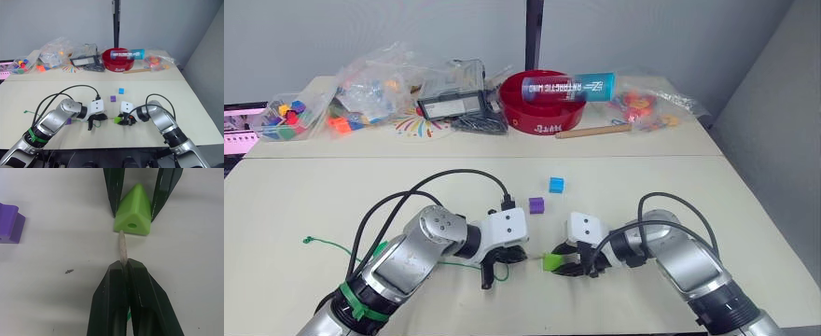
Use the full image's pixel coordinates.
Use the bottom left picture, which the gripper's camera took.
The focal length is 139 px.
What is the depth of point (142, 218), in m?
0.105
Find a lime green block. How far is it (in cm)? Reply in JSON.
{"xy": [133, 215], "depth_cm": 10.2}
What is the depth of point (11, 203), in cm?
14.3
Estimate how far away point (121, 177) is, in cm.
10.7
